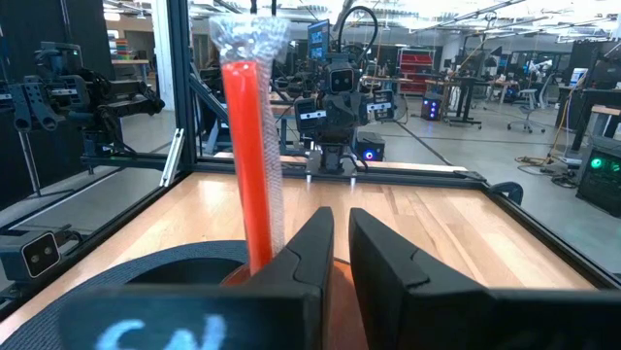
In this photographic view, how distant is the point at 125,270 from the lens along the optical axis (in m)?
0.397

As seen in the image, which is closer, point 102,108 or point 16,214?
point 102,108

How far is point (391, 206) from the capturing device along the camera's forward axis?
25.65 inches

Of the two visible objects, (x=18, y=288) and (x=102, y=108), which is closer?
(x=18, y=288)

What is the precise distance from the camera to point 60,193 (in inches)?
90.18

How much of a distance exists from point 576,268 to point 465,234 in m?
0.156

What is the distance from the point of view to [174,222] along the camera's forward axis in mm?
540

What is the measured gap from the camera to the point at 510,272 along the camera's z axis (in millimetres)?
447

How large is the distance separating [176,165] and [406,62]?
4409 millimetres

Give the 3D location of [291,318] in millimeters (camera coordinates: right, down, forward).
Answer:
(-2, 16, 34)

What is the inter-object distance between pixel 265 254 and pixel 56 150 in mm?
3016

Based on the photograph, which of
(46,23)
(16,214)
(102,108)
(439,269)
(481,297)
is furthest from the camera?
(46,23)

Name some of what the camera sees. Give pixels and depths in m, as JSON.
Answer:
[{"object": "red-handled utensil", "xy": [247, 146], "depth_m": 0.086}]

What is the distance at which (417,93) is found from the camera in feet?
15.169

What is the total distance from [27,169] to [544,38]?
19.561ft

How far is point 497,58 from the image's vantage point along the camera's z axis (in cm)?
443.3

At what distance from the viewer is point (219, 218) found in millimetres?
564

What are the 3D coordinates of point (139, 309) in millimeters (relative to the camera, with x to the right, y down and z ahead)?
(-19, 15, 34)
